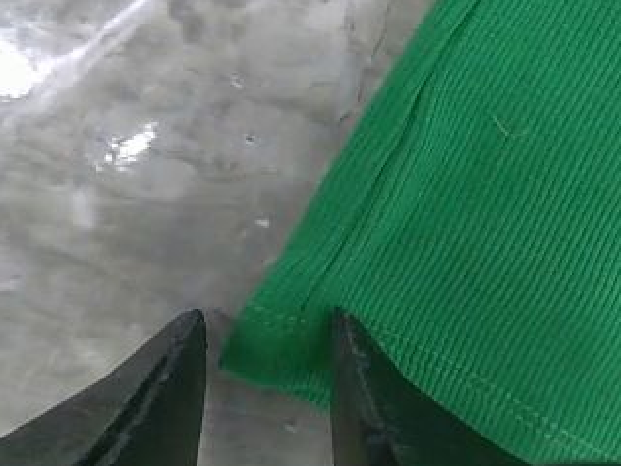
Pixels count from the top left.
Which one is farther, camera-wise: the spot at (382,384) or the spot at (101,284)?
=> the spot at (101,284)
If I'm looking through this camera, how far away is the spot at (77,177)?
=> about 14.5 cm
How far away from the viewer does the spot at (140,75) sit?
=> about 14.0 cm
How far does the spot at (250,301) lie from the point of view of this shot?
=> about 14.9 cm
